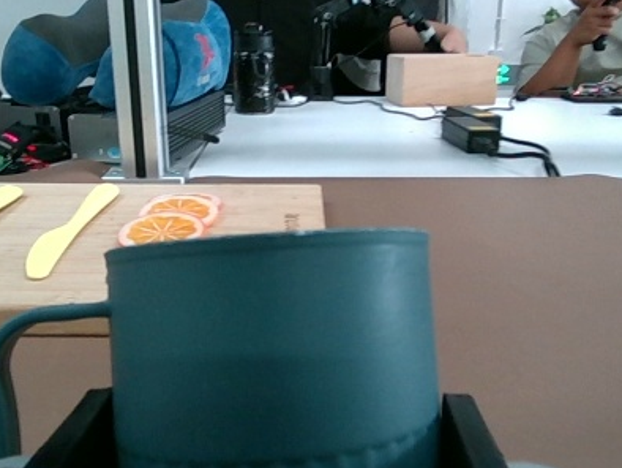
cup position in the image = (275, 354)
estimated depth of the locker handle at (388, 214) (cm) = Locker handle not found.
